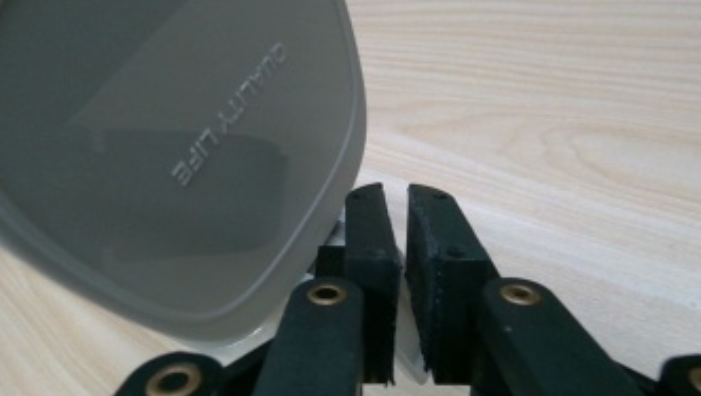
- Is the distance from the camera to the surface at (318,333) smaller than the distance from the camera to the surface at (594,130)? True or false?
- True
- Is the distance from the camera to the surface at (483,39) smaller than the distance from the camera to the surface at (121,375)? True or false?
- False
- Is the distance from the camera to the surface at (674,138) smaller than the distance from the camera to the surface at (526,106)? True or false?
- True
